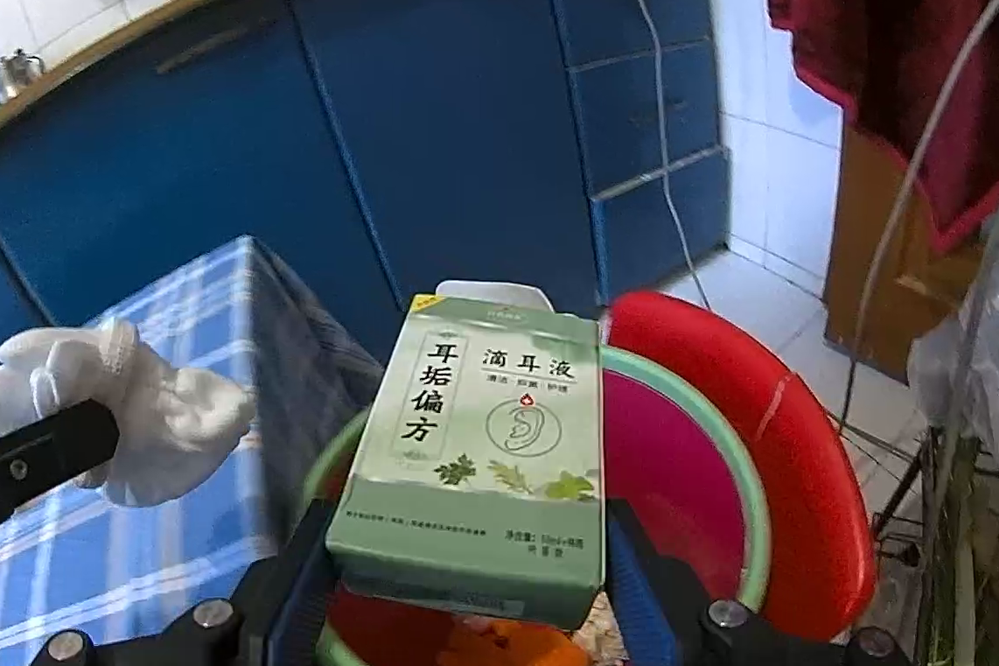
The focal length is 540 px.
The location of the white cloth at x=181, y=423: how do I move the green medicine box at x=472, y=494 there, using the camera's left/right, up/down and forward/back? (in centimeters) Left 8.8 cm, up 1.0 cm, forward 3.7 cm
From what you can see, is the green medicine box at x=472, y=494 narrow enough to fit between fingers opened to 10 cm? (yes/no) Yes
